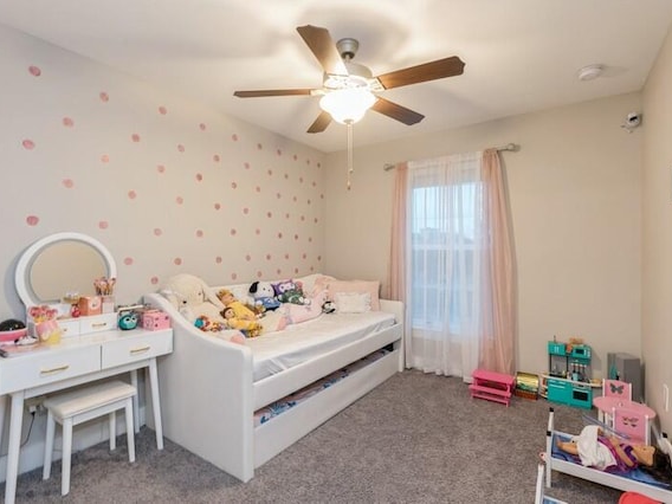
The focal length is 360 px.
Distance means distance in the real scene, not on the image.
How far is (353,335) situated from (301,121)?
1.99m

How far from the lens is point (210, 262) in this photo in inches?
118

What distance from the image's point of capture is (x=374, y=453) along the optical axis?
7.06 feet

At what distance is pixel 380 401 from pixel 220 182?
2.27m

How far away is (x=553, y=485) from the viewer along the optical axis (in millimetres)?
1863

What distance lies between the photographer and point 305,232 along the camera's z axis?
409 cm

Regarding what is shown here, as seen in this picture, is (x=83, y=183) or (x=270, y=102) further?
(x=270, y=102)

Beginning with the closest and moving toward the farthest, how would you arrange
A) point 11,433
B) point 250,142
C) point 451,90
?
point 11,433 < point 451,90 < point 250,142

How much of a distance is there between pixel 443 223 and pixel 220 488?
2757mm

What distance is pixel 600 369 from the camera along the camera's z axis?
2.88 meters

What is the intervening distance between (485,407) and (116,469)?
253cm

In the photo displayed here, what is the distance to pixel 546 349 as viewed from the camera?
3.09m

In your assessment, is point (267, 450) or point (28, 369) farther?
point (267, 450)

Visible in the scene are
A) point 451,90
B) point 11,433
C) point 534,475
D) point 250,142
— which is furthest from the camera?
point 250,142

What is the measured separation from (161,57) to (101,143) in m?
0.68

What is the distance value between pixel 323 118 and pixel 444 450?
88.2 inches

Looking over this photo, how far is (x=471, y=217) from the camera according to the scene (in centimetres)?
333

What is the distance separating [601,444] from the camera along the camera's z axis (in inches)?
71.5

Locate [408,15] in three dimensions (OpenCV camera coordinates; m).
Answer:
(0.37, -1.21, 1.82)

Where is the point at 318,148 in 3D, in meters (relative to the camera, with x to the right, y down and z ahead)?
(-0.20, -1.22, 4.21)

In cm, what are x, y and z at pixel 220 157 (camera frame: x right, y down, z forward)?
(-100, -81, 308)

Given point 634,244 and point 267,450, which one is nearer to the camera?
point 267,450

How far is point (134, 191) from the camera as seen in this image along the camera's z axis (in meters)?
2.49
